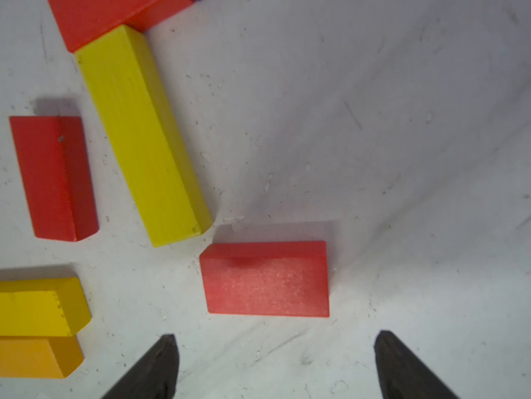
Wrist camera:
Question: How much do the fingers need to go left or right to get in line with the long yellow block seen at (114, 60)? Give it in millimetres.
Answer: 70mm left

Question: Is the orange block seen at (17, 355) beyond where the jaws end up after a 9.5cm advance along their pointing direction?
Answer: No

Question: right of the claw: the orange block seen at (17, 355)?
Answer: No

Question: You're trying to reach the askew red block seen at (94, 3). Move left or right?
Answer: Left

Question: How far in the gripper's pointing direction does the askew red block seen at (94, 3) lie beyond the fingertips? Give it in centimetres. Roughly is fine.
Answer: Approximately 7cm

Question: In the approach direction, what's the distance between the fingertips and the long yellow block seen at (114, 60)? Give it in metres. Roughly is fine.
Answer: Approximately 0.06m

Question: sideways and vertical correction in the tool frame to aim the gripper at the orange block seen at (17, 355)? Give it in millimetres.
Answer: 167mm left, 70mm down

